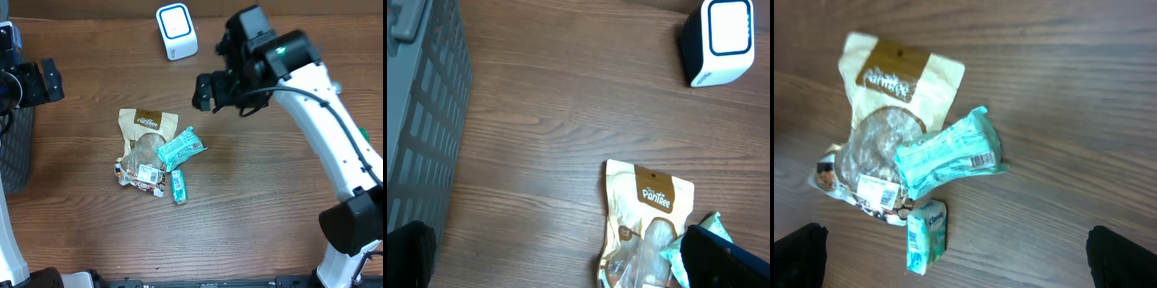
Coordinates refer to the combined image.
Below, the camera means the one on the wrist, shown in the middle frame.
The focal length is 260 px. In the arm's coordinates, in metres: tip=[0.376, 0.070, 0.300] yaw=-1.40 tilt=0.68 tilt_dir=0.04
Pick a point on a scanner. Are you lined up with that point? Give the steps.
Scanner: at (722, 40)
Spot straight below the gripper: (534, 211)
Gap right in the image ≈ 0.282 m
Gap up in the image ≈ 0.257 m
Image right, in the arm's axes = (cos(yaw), sin(yaw)) = (cos(-1.40), sin(-1.40)) = (0.170, -0.985)
Image up, in the arm's axes = (-sin(yaw), cos(yaw)) = (0.985, 0.170)
Move = gap right * image right + gap up * image up = 0.282 * (0.170, -0.985) + 0.257 * (0.985, 0.170) = (0.301, -0.234) m
Target = tip + move = (0.376, 0.070) + (0.301, -0.234) = (0.677, -0.164) m
Distance to move = sqrt(0.301^2 + (-0.234)^2) = 0.381 m
Lined up (within 0.02 m)? 0.381 >= 0.02, so no
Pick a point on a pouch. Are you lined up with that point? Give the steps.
Pouch: at (650, 212)
Spot straight below the gripper: (534, 211)
Gap right in the image ≈ 0.163 m
Gap up in the image ≈ 0.000 m
Image right, in the arm's axes = (cos(yaw), sin(yaw)) = (cos(-1.40), sin(-1.40)) = (0.170, -0.985)
Image up, in the arm's axes = (-sin(yaw), cos(yaw)) = (0.985, 0.170)
Move = gap right * image right + gap up * image up = 0.163 * (0.170, -0.985) + 0.000 * (0.985, 0.170) = (0.028, -0.161) m
Target = tip + move = (0.376, 0.070) + (0.028, -0.161) = (0.404, -0.091) m
Distance to move = sqrt(0.028^2 + (-0.161)^2) = 0.163 m
Lined up (within 0.02 m)? 0.163 >= 0.02, so no
